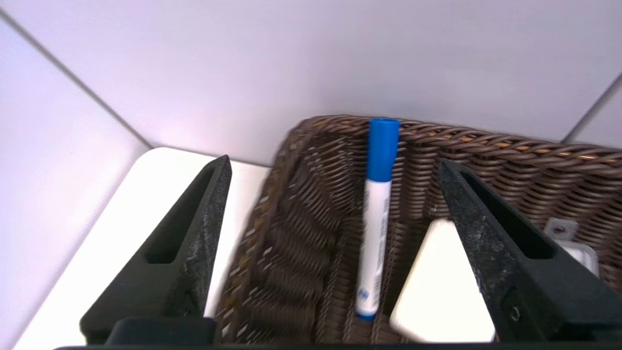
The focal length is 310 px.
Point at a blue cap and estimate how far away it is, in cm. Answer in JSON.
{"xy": [383, 127], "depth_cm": 18.5}
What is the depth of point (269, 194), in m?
0.200
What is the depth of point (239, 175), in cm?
34.1
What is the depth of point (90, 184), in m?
0.337
